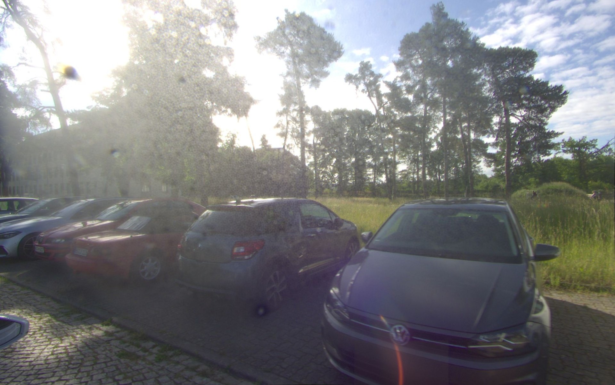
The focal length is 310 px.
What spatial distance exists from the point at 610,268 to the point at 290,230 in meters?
5.40

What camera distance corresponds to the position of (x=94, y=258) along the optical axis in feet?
16.8

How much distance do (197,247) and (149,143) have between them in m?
13.3

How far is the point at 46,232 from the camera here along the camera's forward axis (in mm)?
6833

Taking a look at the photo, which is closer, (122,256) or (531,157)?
(122,256)

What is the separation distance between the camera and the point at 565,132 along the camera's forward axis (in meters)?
37.1

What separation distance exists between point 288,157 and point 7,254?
53409 millimetres

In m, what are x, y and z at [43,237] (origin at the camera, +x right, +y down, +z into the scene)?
(-5.63, 0.81, 6.69)

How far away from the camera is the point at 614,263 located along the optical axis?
5068mm

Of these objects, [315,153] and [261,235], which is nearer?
[261,235]

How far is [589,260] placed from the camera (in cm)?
557

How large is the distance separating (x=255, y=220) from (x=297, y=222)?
0.78 m

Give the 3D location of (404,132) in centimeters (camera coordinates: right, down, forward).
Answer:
(1717, -1122, 5571)

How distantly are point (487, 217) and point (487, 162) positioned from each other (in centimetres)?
5098

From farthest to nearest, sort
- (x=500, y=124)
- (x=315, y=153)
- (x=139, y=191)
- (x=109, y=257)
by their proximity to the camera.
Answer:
(x=139, y=191) → (x=315, y=153) → (x=500, y=124) → (x=109, y=257)

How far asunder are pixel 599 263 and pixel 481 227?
315 cm

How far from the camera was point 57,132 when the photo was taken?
86.4 feet

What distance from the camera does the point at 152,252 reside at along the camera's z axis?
5.58 metres

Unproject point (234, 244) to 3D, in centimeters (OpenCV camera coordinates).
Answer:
(-92, 55, 395)

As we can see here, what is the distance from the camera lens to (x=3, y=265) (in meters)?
7.15

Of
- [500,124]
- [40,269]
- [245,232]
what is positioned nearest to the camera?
[245,232]

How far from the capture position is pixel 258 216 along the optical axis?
4326 millimetres

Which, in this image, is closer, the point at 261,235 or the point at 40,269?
the point at 261,235
